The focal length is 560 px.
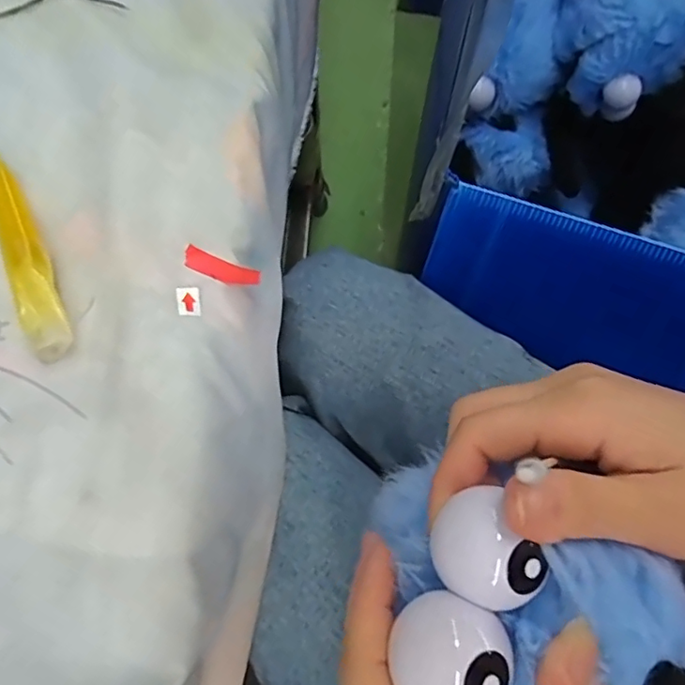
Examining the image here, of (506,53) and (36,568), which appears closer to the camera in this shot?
(36,568)

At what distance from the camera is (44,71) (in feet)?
0.821

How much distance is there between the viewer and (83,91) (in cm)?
24.6

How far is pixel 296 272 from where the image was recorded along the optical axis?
34.9 cm

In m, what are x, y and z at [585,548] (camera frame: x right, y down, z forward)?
(0.072, 0.061, 0.167)

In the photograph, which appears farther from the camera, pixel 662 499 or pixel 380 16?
pixel 380 16

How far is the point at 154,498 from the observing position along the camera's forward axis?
19.4cm

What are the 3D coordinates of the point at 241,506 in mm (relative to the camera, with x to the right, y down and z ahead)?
(-42, 68, 234)

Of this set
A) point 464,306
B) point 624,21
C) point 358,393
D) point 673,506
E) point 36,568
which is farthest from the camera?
point 624,21

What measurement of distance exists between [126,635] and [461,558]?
10.9cm

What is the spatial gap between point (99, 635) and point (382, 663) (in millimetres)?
90

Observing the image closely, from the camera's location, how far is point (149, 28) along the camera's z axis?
262 mm

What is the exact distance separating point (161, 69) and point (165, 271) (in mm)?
102

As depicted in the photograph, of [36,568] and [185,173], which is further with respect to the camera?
[185,173]

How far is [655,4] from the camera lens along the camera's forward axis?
1.680ft

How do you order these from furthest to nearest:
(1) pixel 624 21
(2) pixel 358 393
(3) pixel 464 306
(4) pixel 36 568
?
(1) pixel 624 21
(3) pixel 464 306
(2) pixel 358 393
(4) pixel 36 568

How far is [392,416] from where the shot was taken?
325mm

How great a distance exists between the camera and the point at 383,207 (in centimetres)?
113.5

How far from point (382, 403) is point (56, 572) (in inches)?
7.29

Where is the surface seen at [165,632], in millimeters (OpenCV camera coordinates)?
(-57, 93, 181)

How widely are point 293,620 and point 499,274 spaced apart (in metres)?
0.232

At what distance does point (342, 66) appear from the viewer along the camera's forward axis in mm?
1427

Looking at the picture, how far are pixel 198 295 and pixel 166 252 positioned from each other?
0.071 ft
